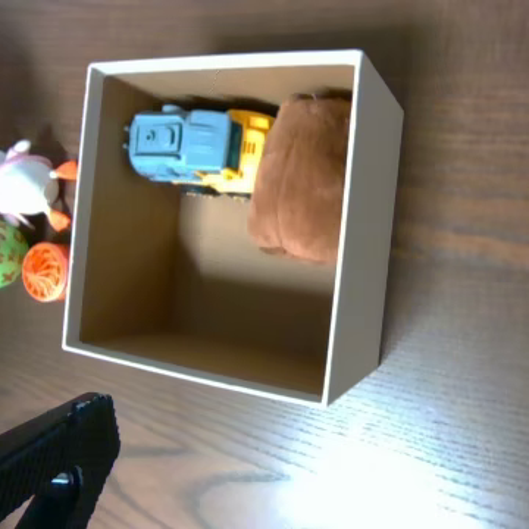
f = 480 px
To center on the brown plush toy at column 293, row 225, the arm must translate left.
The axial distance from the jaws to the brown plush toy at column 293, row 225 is eighteen centimetres.
